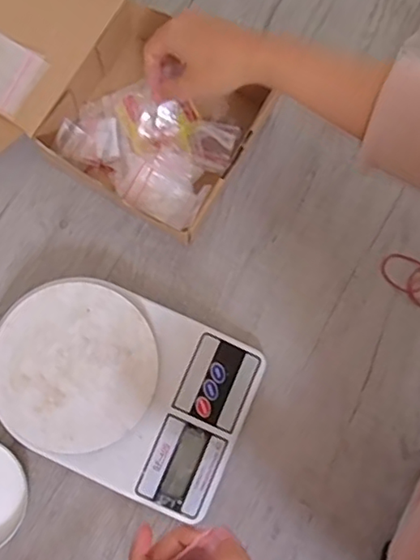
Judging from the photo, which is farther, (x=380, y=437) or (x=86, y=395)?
(x=380, y=437)

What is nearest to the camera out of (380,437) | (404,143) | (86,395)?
(404,143)

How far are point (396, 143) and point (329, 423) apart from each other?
240mm

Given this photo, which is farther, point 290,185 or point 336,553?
point 290,185

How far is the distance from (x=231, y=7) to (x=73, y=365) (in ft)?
1.248

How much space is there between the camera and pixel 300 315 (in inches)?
20.42

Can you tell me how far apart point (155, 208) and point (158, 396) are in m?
0.164

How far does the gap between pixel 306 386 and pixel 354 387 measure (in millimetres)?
42

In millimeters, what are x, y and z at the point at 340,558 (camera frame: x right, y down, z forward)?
(104, 226, 486)

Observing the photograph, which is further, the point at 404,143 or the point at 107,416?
the point at 107,416

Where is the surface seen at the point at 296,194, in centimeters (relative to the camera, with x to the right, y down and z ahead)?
(7.9, -8.0, 54.1)

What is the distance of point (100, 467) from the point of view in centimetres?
45.8

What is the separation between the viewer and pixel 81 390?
45.7 centimetres

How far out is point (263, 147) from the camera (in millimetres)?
542

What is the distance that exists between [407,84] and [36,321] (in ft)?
1.070

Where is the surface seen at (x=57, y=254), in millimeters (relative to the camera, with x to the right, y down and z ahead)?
(-139, -24, 511)

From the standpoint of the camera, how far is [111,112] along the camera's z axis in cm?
53.1

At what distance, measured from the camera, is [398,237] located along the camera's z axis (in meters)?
0.540

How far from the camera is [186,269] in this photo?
0.519 metres

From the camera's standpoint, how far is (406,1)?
1.875ft

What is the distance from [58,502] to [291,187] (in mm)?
346

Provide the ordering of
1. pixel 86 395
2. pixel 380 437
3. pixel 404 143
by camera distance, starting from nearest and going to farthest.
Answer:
pixel 404 143
pixel 86 395
pixel 380 437

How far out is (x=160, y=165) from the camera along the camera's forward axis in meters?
0.509
